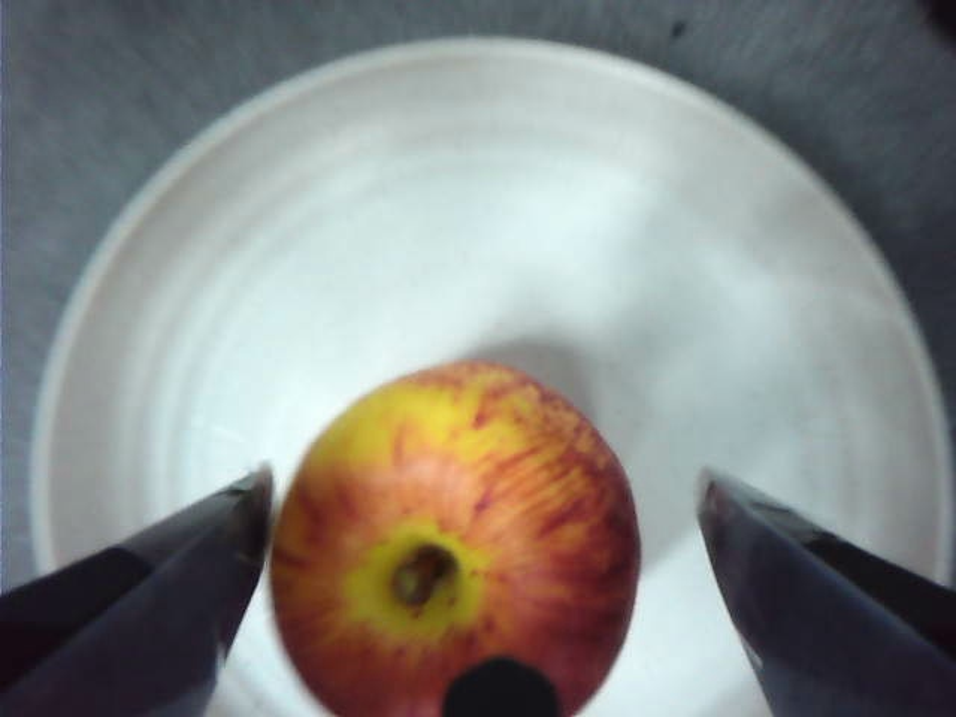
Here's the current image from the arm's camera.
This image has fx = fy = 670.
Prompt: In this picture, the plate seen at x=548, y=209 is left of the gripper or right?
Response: Right.

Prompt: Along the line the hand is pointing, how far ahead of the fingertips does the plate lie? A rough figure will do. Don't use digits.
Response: Six centimetres.

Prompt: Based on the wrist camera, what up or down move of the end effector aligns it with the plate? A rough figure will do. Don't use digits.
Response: Five centimetres up.

